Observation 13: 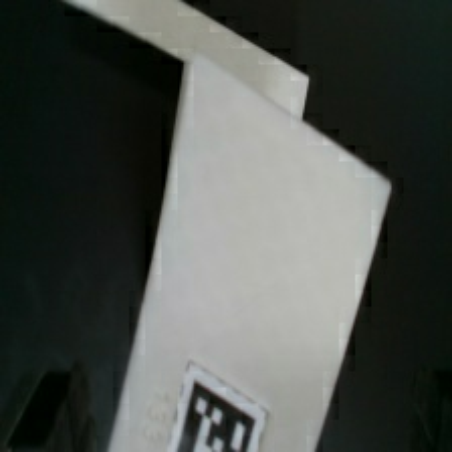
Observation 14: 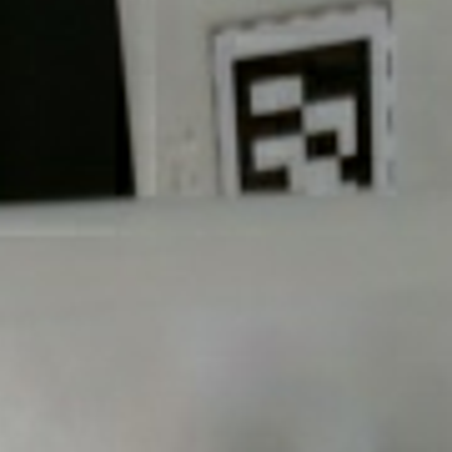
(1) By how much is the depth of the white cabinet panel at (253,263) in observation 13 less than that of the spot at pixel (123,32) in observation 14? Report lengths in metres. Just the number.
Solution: 0.025
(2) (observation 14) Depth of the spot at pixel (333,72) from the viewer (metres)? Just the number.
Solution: 0.113
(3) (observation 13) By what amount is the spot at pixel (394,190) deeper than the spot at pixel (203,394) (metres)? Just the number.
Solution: 0.180
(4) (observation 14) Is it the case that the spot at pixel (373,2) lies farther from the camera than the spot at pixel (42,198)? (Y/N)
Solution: N
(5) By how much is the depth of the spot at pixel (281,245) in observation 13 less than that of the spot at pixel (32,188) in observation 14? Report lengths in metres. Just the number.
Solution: 0.043
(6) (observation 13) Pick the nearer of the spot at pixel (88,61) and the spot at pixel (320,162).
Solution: spot at pixel (320,162)
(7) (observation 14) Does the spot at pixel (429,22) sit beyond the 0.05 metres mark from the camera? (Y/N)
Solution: Y
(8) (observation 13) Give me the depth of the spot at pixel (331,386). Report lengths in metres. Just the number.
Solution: 0.096
